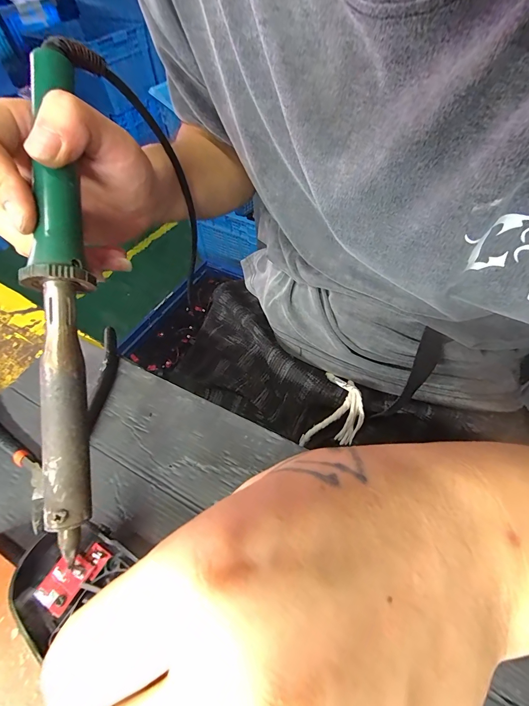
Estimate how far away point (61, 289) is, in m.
0.152
